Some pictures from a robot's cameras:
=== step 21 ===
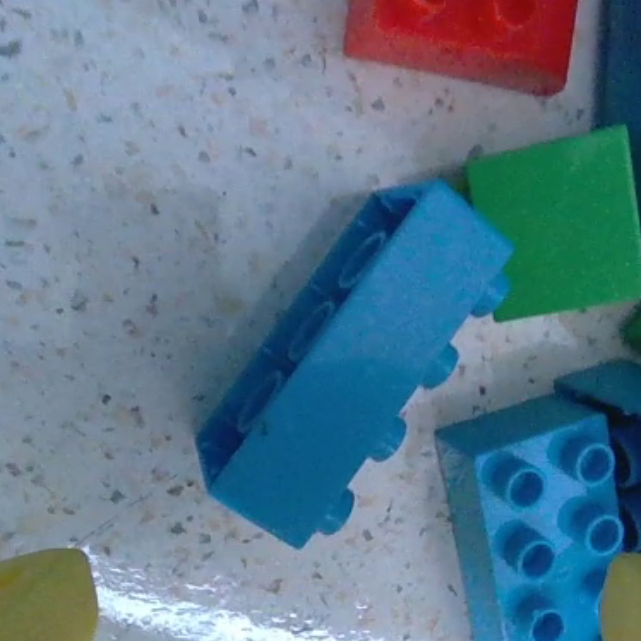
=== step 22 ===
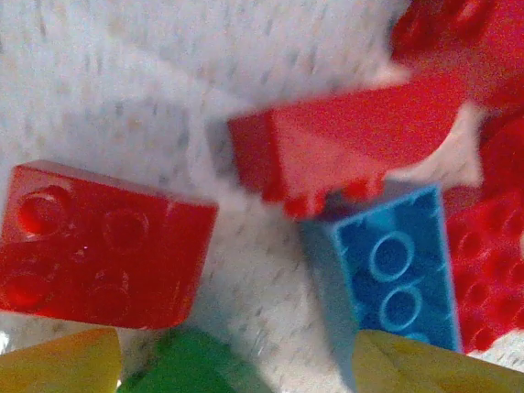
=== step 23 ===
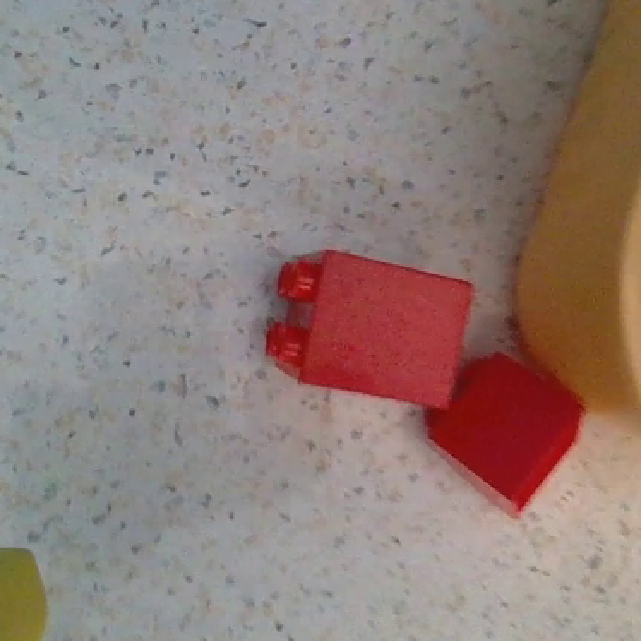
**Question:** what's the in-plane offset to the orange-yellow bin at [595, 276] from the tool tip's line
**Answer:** right 2.2 in, up 0.7 in

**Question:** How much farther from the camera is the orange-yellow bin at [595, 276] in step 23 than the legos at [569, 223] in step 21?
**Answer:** 1.1 in

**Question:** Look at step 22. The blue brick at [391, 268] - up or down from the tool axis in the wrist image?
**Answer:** up

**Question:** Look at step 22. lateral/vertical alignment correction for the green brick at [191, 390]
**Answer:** left 0.4 in, down 0.3 in

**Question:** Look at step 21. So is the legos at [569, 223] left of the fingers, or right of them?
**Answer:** right

